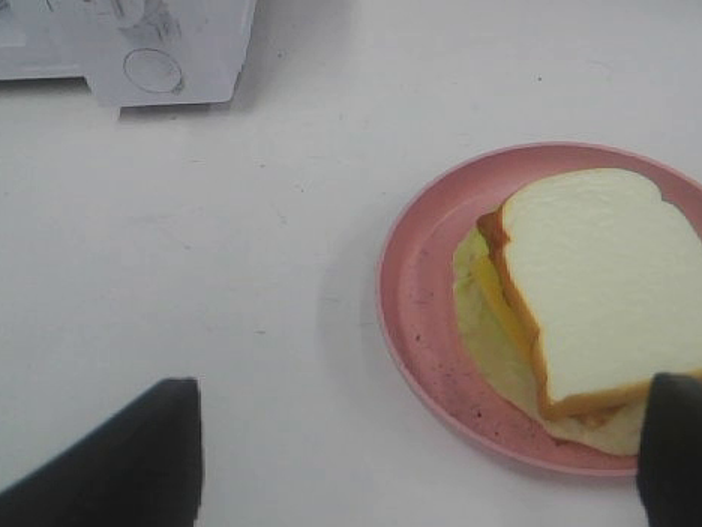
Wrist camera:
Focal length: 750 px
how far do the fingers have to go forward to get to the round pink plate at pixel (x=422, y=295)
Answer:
About 27.7 cm, forward only.
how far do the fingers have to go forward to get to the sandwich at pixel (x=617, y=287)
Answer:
About 22.7 cm, forward only.
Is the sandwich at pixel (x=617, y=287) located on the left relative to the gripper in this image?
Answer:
No.
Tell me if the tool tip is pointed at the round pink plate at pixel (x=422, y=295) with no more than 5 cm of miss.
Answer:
No.
